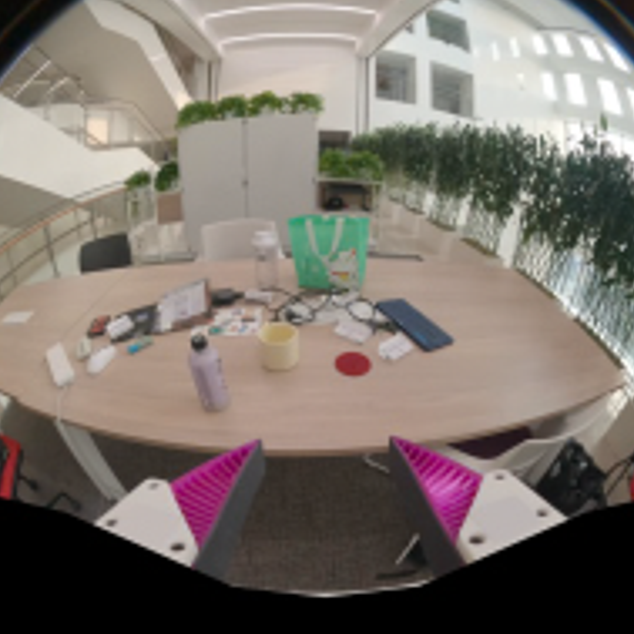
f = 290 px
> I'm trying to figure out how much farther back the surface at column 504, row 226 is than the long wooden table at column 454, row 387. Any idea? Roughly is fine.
1869 millimeters.
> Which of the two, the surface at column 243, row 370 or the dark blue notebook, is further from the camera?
The dark blue notebook.
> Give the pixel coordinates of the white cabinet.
column 246, row 166
